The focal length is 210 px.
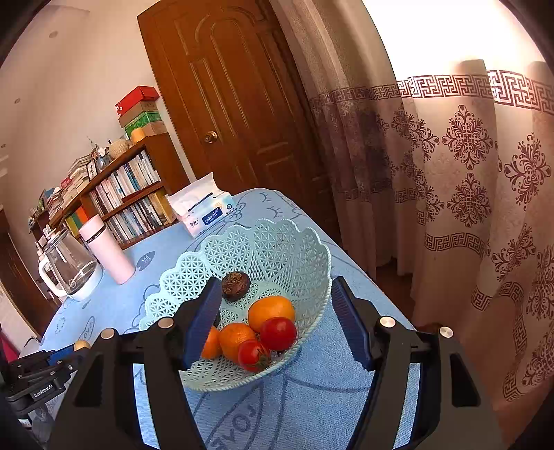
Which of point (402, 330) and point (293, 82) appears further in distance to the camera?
point (293, 82)

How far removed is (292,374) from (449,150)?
19.93 inches

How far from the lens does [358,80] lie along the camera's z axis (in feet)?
1.931

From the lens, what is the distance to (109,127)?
3.325 feet

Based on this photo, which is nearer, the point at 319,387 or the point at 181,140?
the point at 319,387

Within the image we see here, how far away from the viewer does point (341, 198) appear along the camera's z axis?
0.961 metres

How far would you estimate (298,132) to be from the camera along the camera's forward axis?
3.647ft

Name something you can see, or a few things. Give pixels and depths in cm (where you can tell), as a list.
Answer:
- basket (294,249): 24.5 cm
- patterned curtain (467,172)
- brown fruit (81,344)
- wooden door (235,104): 103.9 cm

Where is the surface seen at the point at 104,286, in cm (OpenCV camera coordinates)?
(-44.1, 15.4, 40.5)

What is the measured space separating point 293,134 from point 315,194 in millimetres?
385

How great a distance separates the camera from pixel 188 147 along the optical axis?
1.160m

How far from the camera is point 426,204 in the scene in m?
0.445

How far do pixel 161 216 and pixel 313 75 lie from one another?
3.713 feet

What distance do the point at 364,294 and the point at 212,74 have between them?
1.279 metres

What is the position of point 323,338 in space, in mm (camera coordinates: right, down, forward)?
(44, 100, 169)

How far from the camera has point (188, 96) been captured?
1.003 meters

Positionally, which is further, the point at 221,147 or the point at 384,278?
the point at 221,147

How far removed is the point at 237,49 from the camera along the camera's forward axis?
870 mm
